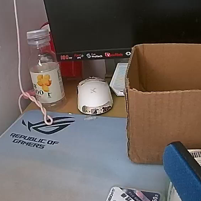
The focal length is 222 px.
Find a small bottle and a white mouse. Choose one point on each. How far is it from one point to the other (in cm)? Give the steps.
Small bottle: pixel (45, 75), depth ≈ 38.4 cm
White mouse: pixel (94, 94), depth ≈ 37.9 cm
Difference in the image plane ≈ 9.1 cm
Depth difference = 38.4 − 37.9 = 0.5 cm
Distance = √(difference in the image plane² + depth difference²) = √(9.1² + 0.5²) = 9.1 cm
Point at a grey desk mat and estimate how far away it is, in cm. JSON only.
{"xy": [24, 189], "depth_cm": 24.1}
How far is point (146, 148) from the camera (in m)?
0.229
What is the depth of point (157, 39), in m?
0.321
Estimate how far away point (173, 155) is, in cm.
9.3
